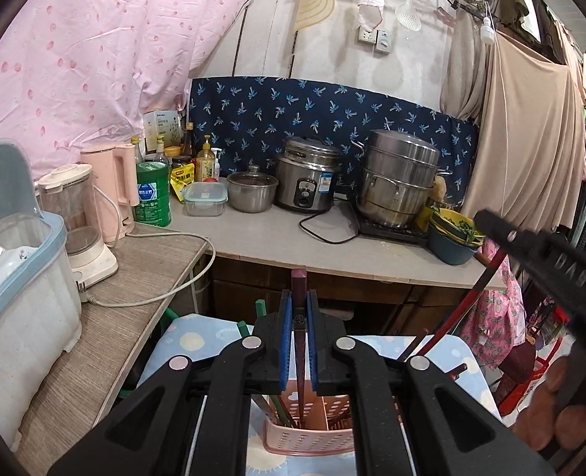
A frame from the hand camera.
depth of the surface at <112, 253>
46 cm

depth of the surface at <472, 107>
81 cm

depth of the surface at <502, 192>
85 cm

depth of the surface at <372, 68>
91 cm

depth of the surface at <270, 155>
108 cm

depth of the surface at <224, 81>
90 cm

